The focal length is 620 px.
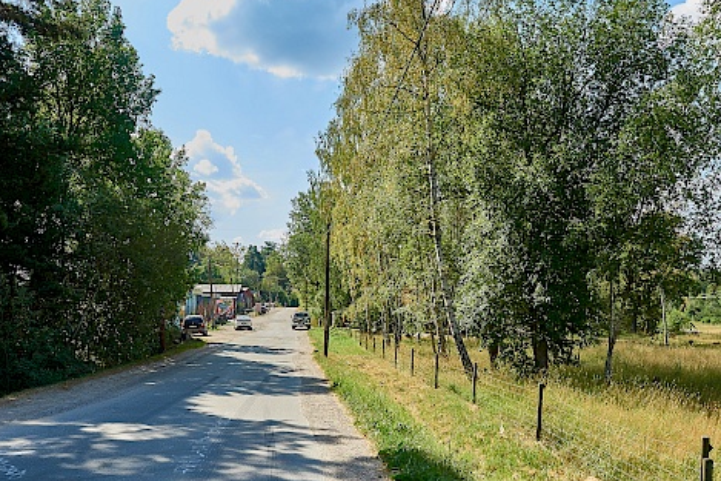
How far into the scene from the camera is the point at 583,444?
27.6 feet

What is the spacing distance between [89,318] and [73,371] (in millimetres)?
3449

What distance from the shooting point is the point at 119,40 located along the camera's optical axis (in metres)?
27.7

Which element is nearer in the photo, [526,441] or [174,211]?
[526,441]

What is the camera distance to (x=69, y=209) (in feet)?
69.3

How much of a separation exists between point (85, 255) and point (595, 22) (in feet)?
61.5

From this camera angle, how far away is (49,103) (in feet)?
85.4

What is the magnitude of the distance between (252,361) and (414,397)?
1318 centimetres

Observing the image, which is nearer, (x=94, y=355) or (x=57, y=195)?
(x=57, y=195)

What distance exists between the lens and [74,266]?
22.6m

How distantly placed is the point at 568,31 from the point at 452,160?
15.6 feet

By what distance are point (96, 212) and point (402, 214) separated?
11582 mm

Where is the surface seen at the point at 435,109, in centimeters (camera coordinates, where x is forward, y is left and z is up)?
(1795, -220, 380)

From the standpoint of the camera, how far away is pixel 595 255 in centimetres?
1714

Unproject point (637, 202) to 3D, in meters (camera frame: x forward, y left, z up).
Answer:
(16.51, -7.49, 1.04)

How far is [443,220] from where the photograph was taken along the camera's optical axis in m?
19.9

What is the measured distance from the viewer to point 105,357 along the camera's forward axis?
23.8 meters

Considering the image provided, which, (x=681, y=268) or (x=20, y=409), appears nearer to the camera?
(x=20, y=409)

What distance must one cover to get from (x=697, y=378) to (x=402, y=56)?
13.3m

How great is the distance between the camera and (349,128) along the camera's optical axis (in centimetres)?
2326

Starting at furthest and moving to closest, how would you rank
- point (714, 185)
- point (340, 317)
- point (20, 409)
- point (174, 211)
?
point (340, 317) → point (174, 211) → point (714, 185) → point (20, 409)

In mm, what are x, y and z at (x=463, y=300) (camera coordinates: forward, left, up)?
(17364, -2919, -1696)

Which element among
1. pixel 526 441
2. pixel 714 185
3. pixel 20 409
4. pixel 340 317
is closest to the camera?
pixel 526 441
